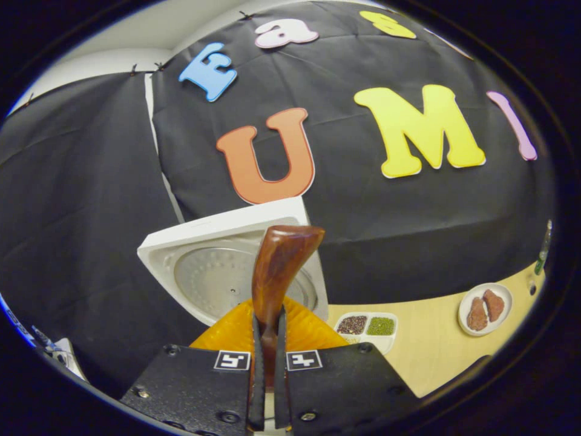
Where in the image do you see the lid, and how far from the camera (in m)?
(216, 272), 0.193 m

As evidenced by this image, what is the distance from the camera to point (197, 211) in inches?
26.72

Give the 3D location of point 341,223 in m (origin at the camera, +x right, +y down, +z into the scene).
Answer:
(0.152, 0.019, 0.569)

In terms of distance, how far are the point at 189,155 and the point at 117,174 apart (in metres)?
0.30

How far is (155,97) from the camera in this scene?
0.59 metres

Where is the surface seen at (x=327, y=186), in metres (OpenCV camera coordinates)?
(0.109, -0.101, 0.552)

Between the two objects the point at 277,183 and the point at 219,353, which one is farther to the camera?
the point at 277,183

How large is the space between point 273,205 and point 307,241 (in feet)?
0.29

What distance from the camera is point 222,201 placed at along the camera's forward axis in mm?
655

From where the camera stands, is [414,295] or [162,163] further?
[162,163]

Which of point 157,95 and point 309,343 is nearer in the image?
point 309,343

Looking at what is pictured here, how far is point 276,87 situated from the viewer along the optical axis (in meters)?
0.50

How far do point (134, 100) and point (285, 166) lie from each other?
80.7cm

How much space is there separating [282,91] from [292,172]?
31.1cm

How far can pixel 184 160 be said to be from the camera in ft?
2.10

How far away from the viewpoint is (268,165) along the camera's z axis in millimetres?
583

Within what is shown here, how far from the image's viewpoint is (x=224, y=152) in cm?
60.8

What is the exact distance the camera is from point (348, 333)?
0.39 m

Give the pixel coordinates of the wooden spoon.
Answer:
(279, 260)
